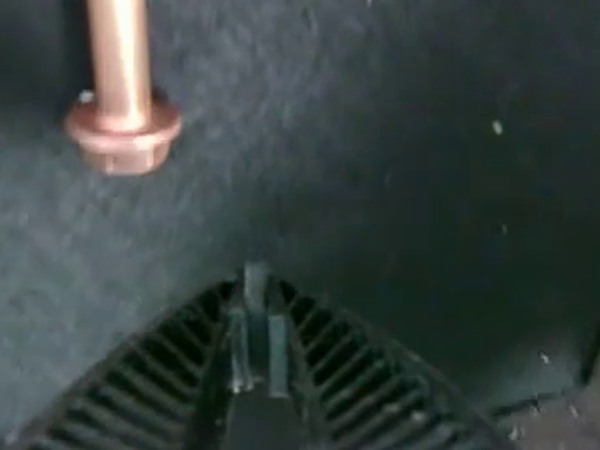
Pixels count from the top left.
Query: Could you estimate how far point (589, 262) is from the camera in centimetres? No need to be exact. Reply in plain English.
Result: Along the camera's viewing axis, point (589, 262) is 21 cm out.
Query: From the camera, how far is point (56, 4) in centimetres? No need to be exact. Reply in plain English.
Result: In this image, the depth of point (56, 4) is roughly 15 cm.
Query: What's the range from the camera to point (597, 150) in centimetres? No need to be exact. Reply in plain English.
Result: The distance from the camera to point (597, 150) is 18 cm.
Query: I'd like the distance from the camera to point (491, 199). In centimetres, please. No need to be exact. Reply in plain English.
Result: By my estimate, point (491, 199) is 19 cm from the camera.
Query: closer to camera: point (26, 17) or point (118, 398)? Reply in plain English.
Result: Checking point (26, 17) against point (118, 398), the one with less depth is point (118, 398).
Query: Measure point (26, 17) to point (491, 199), straight line. In centimetres, please. No need to be exact. Reply in plain English.
Result: Measured point to point, point (26, 17) and point (491, 199) are 12 cm apart.
Query: Compute the depth of point (250, 309) in camera coordinates. In centimetres, please. No need to be exact. Reply in plain English.
Result: The camera's distance to point (250, 309) comes out to 13 cm.
